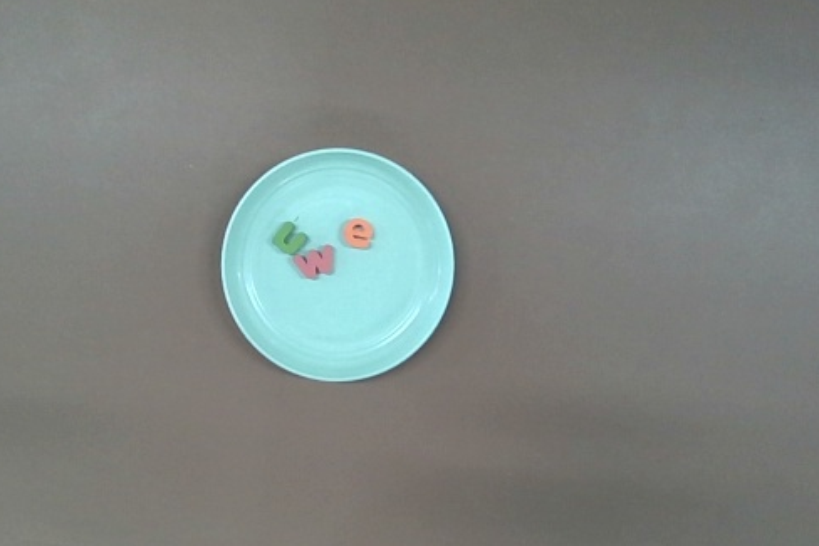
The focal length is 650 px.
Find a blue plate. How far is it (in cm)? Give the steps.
Position in the image: (346, 325)
Edges: (222, 265), (453, 265)
Size in the image = 453 − 222 = 231 px
Physical size ≈ 19.8 cm
Depth = focal length × physical size ÷ size in the image = 650 × 19.8 ÷ 231 = 55.7 cm
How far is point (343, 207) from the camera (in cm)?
56.5
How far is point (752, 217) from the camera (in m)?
0.56
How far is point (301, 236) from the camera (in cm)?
56.9
